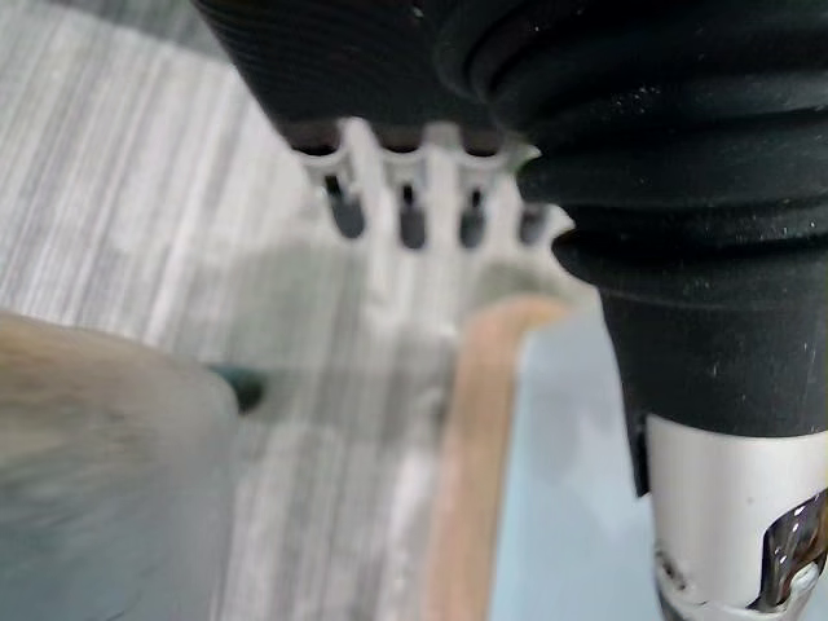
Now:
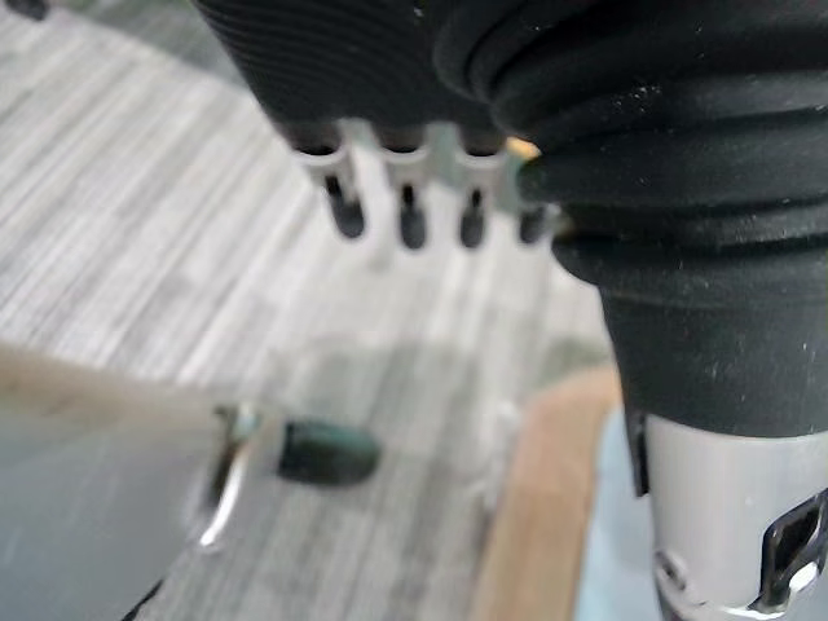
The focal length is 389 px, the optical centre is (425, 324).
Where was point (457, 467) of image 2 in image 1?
[409, 385]
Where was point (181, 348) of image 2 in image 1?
[136, 324]
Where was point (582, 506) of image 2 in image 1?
[505, 406]
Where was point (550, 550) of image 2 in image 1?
[484, 439]
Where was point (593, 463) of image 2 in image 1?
[512, 374]
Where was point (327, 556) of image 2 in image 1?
[314, 471]
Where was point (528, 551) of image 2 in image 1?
[469, 441]
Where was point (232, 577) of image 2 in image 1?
[239, 501]
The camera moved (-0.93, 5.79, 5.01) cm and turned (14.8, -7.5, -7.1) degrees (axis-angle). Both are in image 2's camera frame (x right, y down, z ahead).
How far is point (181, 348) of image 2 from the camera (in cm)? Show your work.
Same point in image 1: (136, 324)
Lens distortion: small
Without the rotation = (136, 324) rotated by (-14.8, 7.5, 7.1) degrees = (199, 391)
Shift in y = 391 - 348 = 43 px
Pixels from centre = 391 - 324 = 67 px
Depth = (focal length * move down - pixels from centre * move ahead) / shift = (389 * 5.79 - 67 * 5.01) / 43 = (2252.31 - 335.67) / 43 = 1916.64 / 43 = 44.6 cm
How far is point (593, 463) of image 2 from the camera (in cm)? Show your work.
Same point in image 1: (512, 374)
Lens distortion: small
Without the rotation = (512, 374) rotated by (-14.8, 7.5, 7.1) degrees = (562, 502)
Shift in y = 502 - 463 = 39 px
Pixels from centre = 502 - 324 = 178 px
Depth = (focal length * move down - pixels from centre * move ahead) / shift = (389 * 5.79 - 178 * 5.01) / 39 = (2252.31 - 891.78) / 39 = 1360.53 / 39 = 34.9 cm
